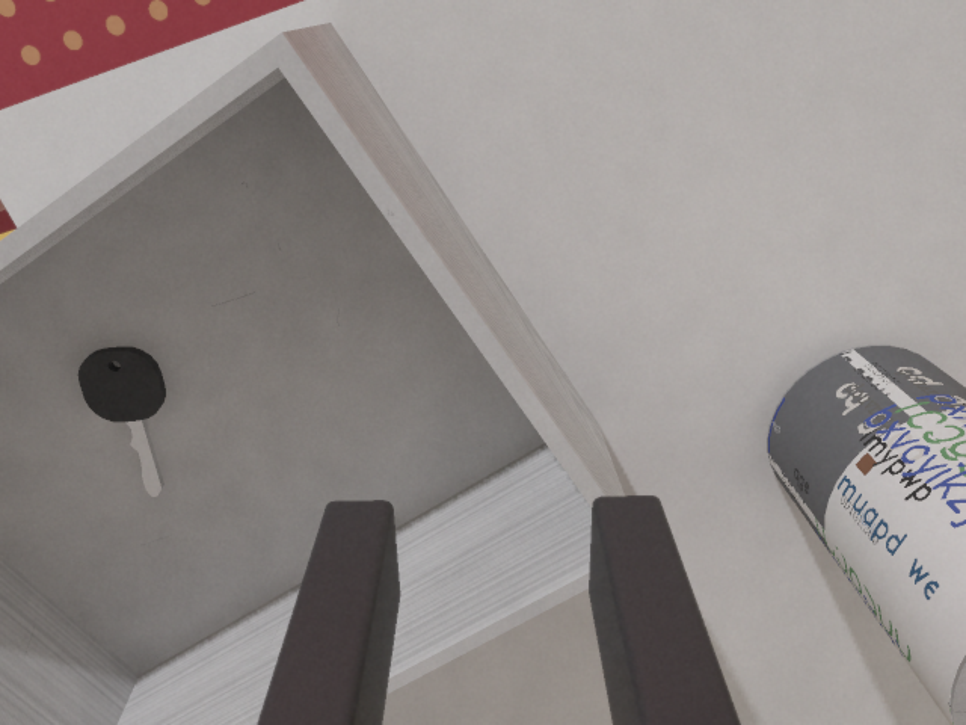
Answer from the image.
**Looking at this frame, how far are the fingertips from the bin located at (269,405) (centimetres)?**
About 15.0cm

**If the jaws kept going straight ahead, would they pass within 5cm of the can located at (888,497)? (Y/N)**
N

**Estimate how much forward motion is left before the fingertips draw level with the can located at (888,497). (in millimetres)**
About 66mm

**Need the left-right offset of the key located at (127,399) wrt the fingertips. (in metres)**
Left: 0.119m

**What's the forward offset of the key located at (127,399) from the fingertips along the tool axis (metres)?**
About 0.119m

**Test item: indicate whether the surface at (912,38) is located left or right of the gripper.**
Right

